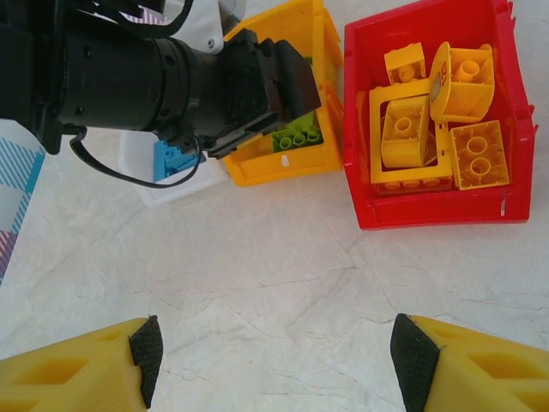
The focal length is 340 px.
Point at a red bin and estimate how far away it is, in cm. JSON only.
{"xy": [360, 129], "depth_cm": 28.1}
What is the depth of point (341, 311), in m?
0.305
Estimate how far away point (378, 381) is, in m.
0.274
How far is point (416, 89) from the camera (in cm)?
29.7
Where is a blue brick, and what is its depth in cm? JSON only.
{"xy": [172, 158], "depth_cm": 42.5}
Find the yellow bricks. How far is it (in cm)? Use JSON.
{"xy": [412, 142], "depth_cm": 27.3}
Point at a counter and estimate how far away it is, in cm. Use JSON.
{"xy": [274, 275], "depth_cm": 34.8}
